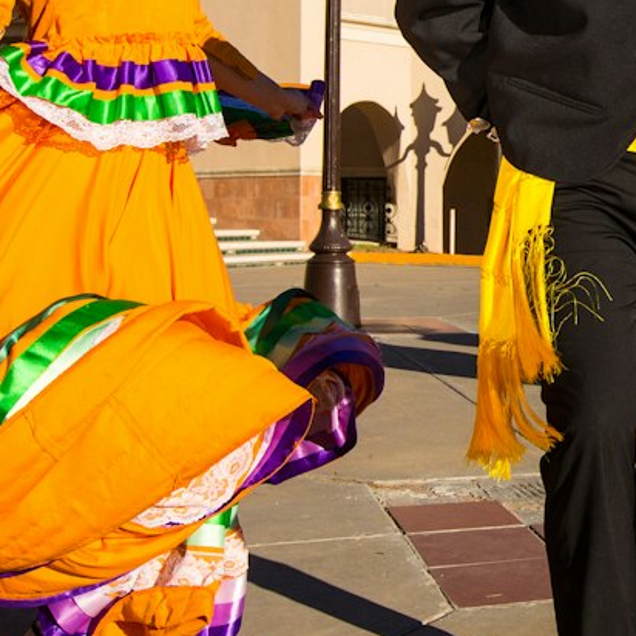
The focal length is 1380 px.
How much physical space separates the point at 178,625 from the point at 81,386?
76 centimetres

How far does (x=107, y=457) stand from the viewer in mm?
2383

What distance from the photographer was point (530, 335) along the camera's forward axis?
2451 millimetres

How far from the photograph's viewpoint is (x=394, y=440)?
5805mm

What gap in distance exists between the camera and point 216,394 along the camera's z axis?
2.36 m

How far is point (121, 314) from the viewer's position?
8.22 ft

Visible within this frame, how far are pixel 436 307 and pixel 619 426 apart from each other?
9500 millimetres

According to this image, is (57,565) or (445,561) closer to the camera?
(57,565)

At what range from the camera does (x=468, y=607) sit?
3544 millimetres

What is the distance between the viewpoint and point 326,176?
424 inches

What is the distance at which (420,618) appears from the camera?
3468 mm

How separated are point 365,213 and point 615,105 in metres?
24.2

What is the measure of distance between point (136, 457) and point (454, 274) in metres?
14.3

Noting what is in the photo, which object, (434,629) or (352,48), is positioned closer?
(434,629)

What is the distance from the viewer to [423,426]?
20.0 feet

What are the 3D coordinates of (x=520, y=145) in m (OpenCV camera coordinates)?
(0.37, -0.31, 2.49)

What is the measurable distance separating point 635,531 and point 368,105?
21.3 meters

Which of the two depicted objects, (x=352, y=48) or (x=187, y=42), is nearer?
(x=187, y=42)

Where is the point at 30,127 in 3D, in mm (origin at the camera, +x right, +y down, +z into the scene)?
(-609, -403, 2899)

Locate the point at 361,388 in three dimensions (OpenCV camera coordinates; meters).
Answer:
(0.10, 0.15, 3.10)

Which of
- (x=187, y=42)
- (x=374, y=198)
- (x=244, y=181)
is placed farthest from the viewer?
(x=374, y=198)

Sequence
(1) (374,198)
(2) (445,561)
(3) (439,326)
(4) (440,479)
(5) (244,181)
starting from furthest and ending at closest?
(1) (374,198) > (5) (244,181) > (3) (439,326) > (4) (440,479) > (2) (445,561)

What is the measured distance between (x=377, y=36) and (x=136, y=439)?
21638 millimetres
